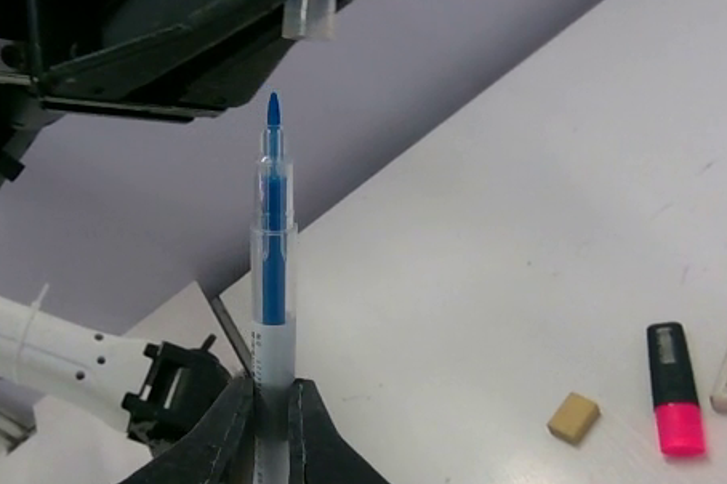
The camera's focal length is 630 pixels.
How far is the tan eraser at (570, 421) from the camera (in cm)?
47.2
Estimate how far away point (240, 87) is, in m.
0.170
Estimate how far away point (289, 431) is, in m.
0.108
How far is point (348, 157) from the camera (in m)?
0.800
